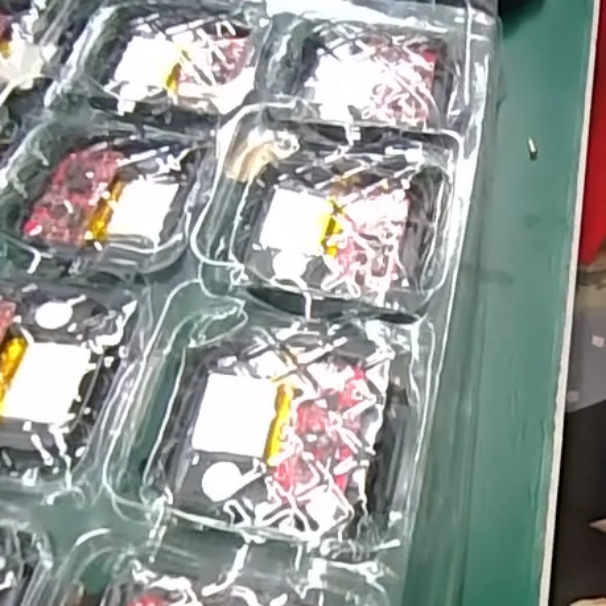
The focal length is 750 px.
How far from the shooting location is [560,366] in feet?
0.521

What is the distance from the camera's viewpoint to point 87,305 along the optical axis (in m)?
0.166

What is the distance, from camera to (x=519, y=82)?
20.7cm

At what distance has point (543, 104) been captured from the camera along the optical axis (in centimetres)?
20.0

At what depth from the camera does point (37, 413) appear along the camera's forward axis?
0.514 feet

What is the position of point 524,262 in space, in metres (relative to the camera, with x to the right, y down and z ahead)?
(0.054, -0.010, 0.174)

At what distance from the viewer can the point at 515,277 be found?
0.172 m

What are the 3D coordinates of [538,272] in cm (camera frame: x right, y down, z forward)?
(5.7, -0.7, 17.2)

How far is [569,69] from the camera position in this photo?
20.7 cm

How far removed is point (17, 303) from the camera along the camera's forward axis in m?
0.169

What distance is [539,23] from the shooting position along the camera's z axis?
22.2 cm

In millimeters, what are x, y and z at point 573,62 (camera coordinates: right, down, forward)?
(80, -70, 208)
